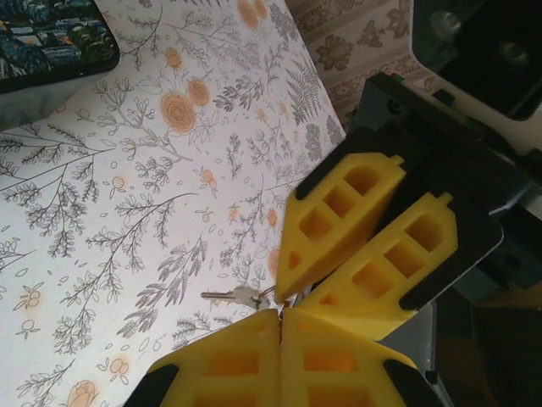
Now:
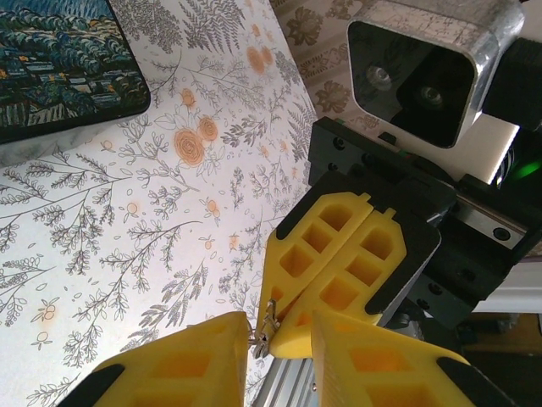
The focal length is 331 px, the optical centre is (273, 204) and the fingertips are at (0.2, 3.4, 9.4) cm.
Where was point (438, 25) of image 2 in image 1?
out of view
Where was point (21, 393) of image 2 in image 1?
[10, 384]
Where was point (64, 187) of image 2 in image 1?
[38, 163]
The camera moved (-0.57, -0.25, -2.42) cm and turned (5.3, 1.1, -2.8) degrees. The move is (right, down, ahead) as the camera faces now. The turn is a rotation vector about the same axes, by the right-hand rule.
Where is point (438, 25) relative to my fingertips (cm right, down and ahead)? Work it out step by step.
Same point in image 1: out of view, so can't triangulate
Estimated depth ≈ 8.6 cm
Right of the camera = (x − centre x) × depth / focal length = (438 − 273) × 8.6 / 331 = 4.3 cm
Down from the camera = (y − centre y) × depth / focal length = (25 − 204) × 8.6 / 331 = -4.7 cm
From the fingertips = (right, down, depth) − fingertips = (4.3, -4.7, 8.6) − (0.2, 3.4, 9.4) = (4.1, -8.1, -0.8) cm
If I closed now, would that point be between the fingertips? no
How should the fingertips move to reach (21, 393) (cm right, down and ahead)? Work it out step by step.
Same point in image 1: (10, 384)
Lens distortion: small
With the camera's turn undone = (10, 384) rotated by (-5.3, -1.1, 2.8) degrees = (-26, 415)
Parallax in x = -26 − 21 = -47 px
Pixels from centre = -26 − 273 = -299 px
Depth = (focal length × move right − pixels from centre × move ahead) / parallax = (331 × (-0.57) − (-299) × (-2.42)) / (-47) = (-188.67 − 723.58) / (-47) = -912.25 / (-47) = 19.4 cm
Right of the camera ≈ -14.9 cm
Down from the camera ≈ 11.2 cm
From the fingertips = (right, down, depth) − fingertips = (-14.9, 11.2, 19.4) − (0.2, 3.4, 9.4) = (-15.1, 7.8, 10.0) cm
If I closed now, would that point be between the fingertips? no
